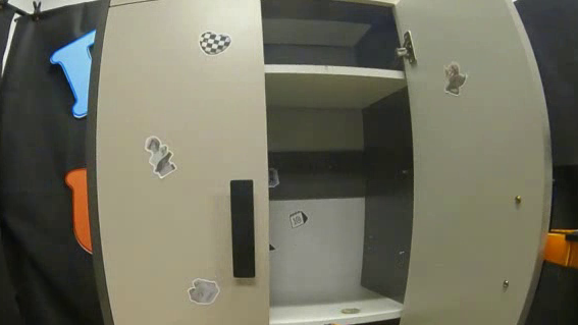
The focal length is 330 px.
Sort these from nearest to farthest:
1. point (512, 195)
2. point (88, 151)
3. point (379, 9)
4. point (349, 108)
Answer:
1. point (512, 195)
2. point (88, 151)
3. point (379, 9)
4. point (349, 108)

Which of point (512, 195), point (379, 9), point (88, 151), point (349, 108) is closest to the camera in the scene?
point (512, 195)

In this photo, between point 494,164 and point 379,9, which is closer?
point 494,164

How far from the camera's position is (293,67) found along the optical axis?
1.538 feet

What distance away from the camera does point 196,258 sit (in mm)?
419

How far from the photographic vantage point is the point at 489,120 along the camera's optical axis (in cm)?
29.7

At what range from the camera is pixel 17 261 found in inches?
28.01

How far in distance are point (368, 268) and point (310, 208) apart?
0.210m

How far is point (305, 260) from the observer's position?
725 millimetres

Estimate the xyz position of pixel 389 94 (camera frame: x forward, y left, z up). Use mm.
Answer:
(587, -193, 148)

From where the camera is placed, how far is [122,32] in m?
0.417

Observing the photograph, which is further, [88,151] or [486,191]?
[88,151]

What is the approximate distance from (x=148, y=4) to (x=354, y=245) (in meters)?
0.706

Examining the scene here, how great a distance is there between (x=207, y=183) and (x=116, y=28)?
31.4 cm

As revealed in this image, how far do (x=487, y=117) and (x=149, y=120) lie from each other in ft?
1.374

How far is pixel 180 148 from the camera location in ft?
1.383

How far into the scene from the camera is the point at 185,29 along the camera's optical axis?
0.435 meters

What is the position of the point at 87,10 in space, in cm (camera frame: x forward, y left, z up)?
(86.5, 66.8, 63.1)

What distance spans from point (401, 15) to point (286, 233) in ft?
1.829

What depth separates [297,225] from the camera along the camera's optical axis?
0.725 m

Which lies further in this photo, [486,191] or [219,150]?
[219,150]

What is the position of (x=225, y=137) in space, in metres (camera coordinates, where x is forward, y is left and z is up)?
(0.433, 0.084, 0.040)

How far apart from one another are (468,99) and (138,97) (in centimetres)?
42.5
